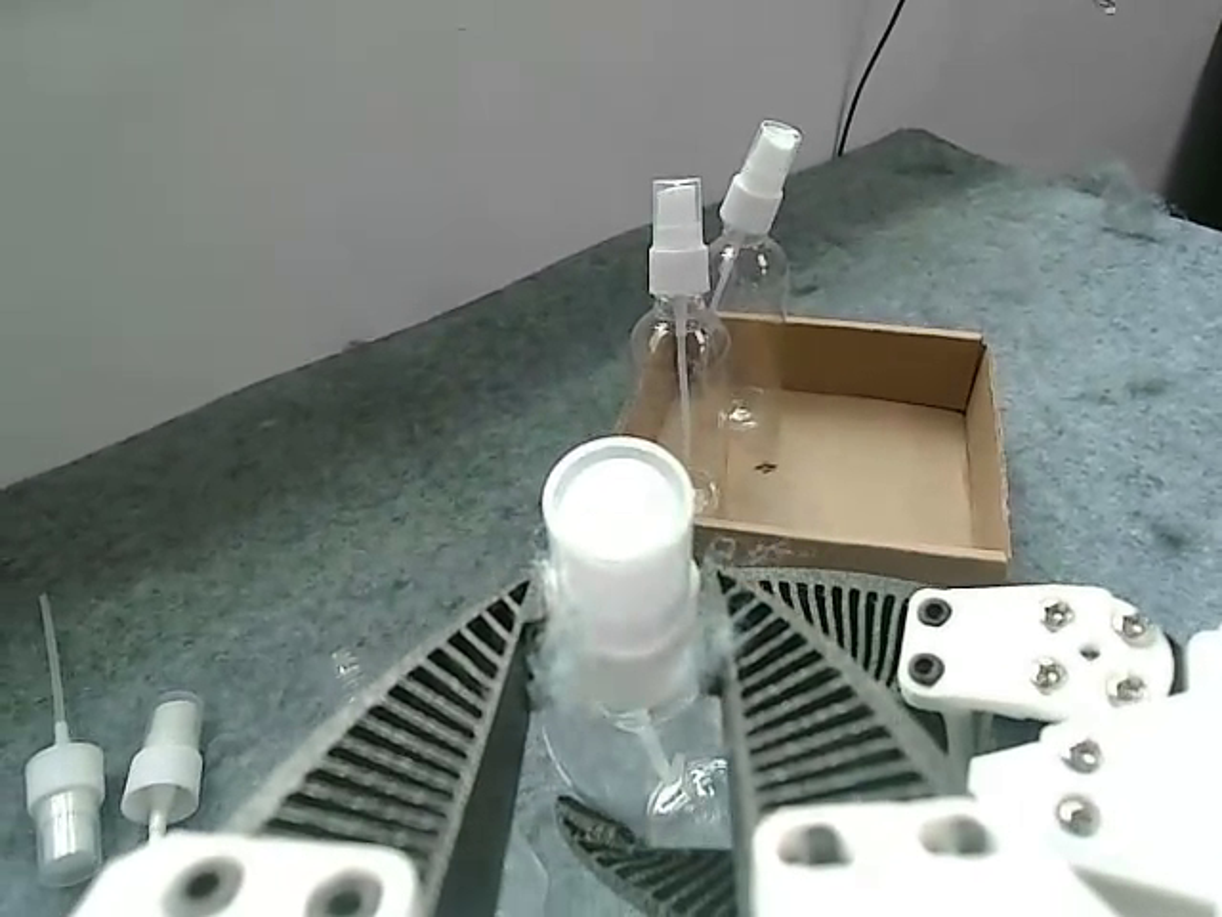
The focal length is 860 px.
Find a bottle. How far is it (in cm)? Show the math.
Pixel: (680, 339)
Edge pixels: (632, 345), (728, 345)
Size in pixels = 728 − 632 = 96 px
Real size ≈ 3.8 cm
Depth = focal length × real size / size in pixels = 860 × 3.8 / 96 = 34.0 cm
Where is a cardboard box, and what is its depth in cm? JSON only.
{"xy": [881, 478], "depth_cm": 39.1}
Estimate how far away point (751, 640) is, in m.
0.113
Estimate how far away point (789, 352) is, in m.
0.434
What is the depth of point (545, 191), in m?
0.536
